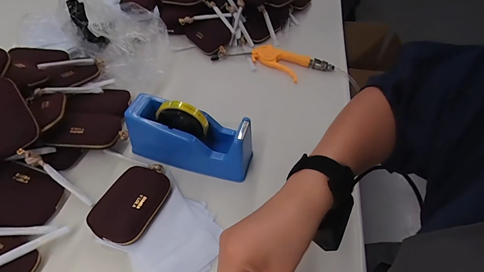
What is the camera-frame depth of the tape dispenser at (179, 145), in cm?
47.5
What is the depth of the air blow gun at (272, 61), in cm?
67.9
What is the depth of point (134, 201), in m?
0.409
